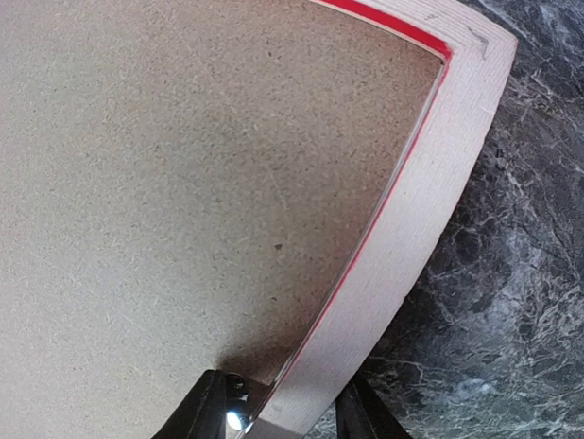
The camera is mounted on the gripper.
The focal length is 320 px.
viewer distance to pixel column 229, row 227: 9.3 cm.
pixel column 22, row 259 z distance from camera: 10.3 cm.
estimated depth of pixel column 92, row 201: 9.6 cm.
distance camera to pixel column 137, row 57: 9.0 cm.
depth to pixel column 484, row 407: 9.3 cm.
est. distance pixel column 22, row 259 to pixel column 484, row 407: 19.5 cm.
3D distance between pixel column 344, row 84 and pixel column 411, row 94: 2.0 cm.
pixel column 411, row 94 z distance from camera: 8.5 cm.
